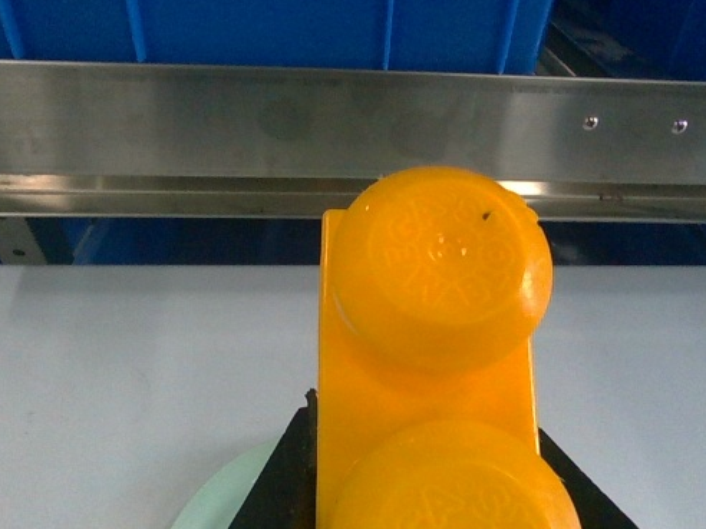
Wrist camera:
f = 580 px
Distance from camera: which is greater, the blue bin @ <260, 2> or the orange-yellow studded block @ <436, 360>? the blue bin
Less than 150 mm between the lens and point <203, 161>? no
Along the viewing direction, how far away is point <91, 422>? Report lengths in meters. 0.36 m
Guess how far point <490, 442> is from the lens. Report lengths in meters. 0.06 m
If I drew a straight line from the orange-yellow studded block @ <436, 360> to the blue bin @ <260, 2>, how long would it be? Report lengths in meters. 0.29 m
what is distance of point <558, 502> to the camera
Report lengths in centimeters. 6 cm
